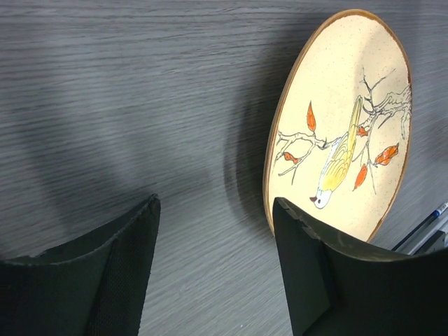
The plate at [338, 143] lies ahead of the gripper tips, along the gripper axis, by 80 mm.
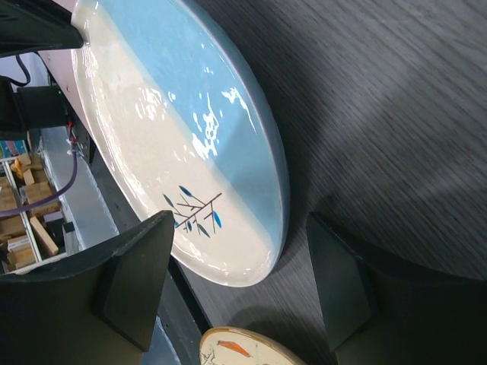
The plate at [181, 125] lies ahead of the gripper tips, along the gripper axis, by 65 mm.
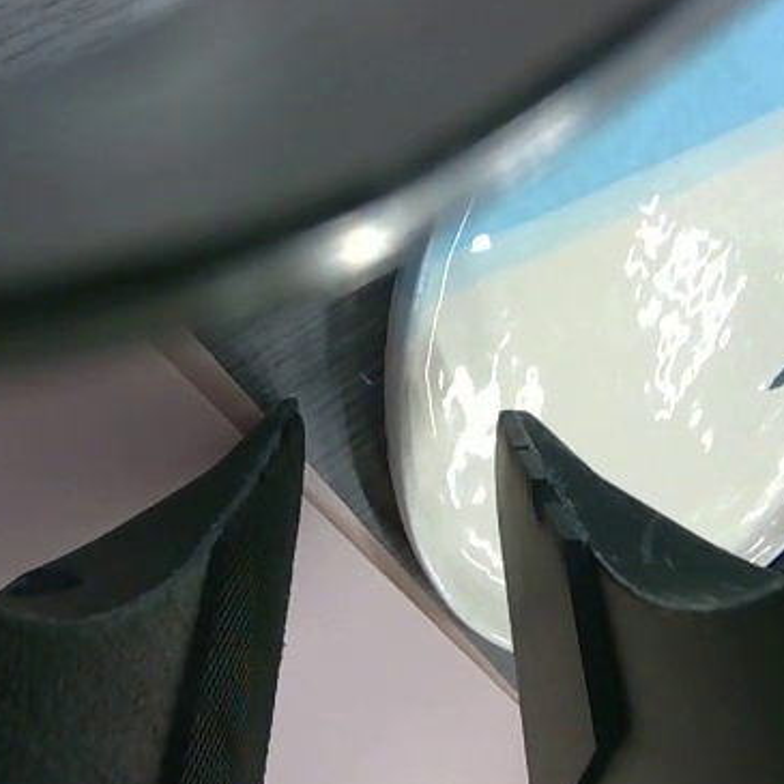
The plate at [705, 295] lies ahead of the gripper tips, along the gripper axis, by 49 mm.
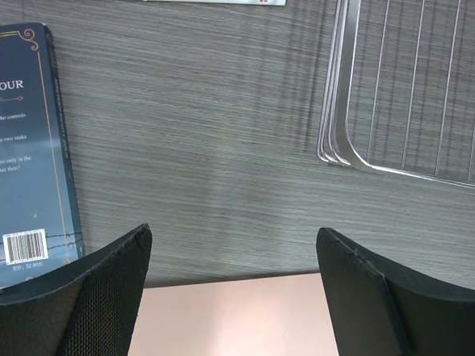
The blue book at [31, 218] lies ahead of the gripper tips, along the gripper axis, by 59 mm.
